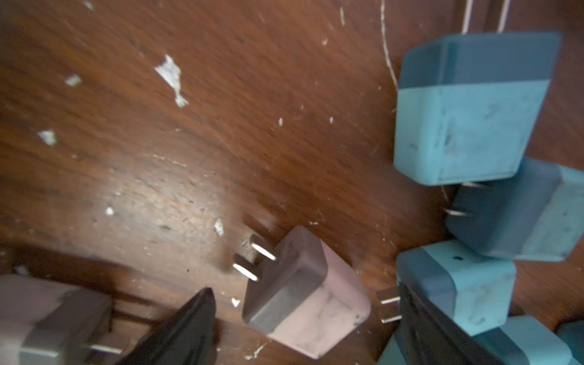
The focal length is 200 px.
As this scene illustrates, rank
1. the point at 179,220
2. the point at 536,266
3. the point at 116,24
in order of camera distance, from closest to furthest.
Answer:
the point at 116,24 → the point at 179,220 → the point at 536,266

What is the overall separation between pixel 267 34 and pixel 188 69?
3.3 cm

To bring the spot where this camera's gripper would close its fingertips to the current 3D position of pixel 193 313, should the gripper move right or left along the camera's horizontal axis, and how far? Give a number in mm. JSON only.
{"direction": "left", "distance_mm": 44}

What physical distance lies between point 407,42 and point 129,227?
0.475ft

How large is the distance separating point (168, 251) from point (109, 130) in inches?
2.23

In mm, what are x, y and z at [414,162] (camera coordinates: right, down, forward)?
(44, -7, 76)

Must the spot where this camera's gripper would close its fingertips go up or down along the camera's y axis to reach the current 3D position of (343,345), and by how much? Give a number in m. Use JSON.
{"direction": "down", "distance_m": 0.051}

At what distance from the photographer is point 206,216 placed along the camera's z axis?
0.322 ft

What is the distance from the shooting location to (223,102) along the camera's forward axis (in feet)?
0.274

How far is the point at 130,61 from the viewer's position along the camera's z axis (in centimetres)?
7.6

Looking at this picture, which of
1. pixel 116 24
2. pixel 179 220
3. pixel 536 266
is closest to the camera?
pixel 116 24

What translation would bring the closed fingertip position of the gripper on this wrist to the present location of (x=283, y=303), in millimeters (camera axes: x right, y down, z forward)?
(-10, -4, -9)

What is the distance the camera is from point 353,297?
91 mm

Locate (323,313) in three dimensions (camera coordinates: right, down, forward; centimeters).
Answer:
(1.2, 5.3, 9.0)

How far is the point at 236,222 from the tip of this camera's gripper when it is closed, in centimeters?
4.8

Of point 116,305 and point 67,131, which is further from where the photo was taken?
point 116,305

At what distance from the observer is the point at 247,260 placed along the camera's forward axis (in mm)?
108

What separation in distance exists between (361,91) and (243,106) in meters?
0.051

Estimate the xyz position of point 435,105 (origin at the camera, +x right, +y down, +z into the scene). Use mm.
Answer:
(46, -24, 67)

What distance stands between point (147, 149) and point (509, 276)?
0.568 feet

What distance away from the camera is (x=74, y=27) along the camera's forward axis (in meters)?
0.071

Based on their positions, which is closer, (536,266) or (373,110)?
(373,110)

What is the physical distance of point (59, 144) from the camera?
0.082 metres

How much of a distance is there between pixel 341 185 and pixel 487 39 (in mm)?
67

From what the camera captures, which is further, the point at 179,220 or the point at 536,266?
the point at 536,266

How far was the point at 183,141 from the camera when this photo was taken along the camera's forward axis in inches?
3.41

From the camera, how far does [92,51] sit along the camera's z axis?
74 mm
